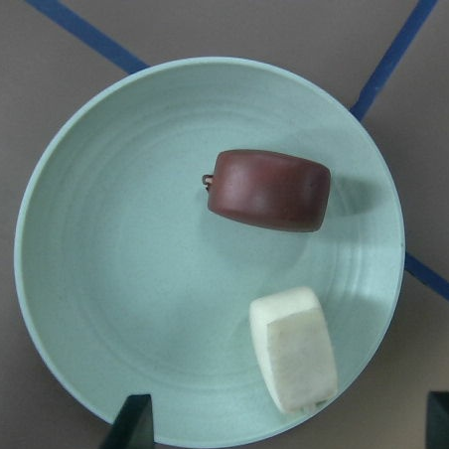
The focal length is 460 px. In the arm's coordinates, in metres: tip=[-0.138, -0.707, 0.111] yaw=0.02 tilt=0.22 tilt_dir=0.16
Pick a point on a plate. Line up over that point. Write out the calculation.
Plate: at (139, 282)
Where the gripper would land: (234, 330)
Gap right in the picture ≈ -0.051 m
Gap up in the picture ≈ 0.029 m
Picture right, in the arm's axes = (cos(yaw), sin(yaw)) = (cos(0.02), sin(0.02)) = (1.000, 0.020)
Picture up, in the arm's axes = (-sin(yaw), cos(yaw)) = (-0.020, 1.000)
Move = gap right × picture right + gap up × picture up = -0.051 × (1.000, 0.020) + 0.029 × (-0.020, 1.000) = (-0.052, 0.028) m
New position = tip + move = (-0.138, -0.707) + (-0.052, 0.028) = (-0.190, -0.679) m
Distance to move = √((-0.052)² + 0.028²) = 0.059 m
Lined up before the move (within 0.02 m)? 0.059 ≥ 0.02, so no
